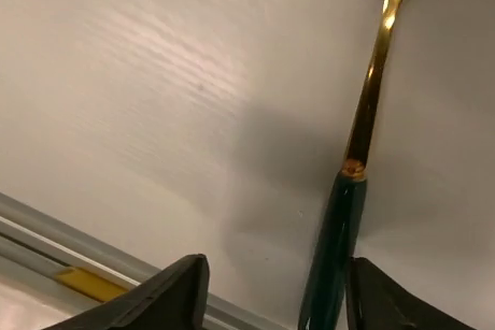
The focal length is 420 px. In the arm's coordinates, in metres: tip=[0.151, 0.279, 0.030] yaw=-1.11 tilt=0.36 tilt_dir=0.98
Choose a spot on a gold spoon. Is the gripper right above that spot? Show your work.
Gold spoon: at (344, 243)
Where the gripper would land: (285, 236)
Gap right in the picture ~ 0.024 m
Gap up in the picture ~ 0.005 m
Picture right, in the arm's axes = (cos(yaw), sin(yaw)) = (cos(-1.11), sin(-1.11)) = (0.445, -0.896)
Picture up, in the arm's axes = (-sin(yaw), cos(yaw)) = (0.896, 0.445)
Move = gap right * picture right + gap up * picture up = 0.024 * (0.445, -0.896) + 0.005 * (0.896, 0.445) = (0.015, -0.019) m
New position = tip + move = (0.151, 0.279) + (0.015, -0.019) = (0.166, 0.260) m
Length of the move = sqrt(0.015**2 + (-0.019)**2) = 0.024 m
Lined up (within 0.02 m)? 0.024 >= 0.02, so no
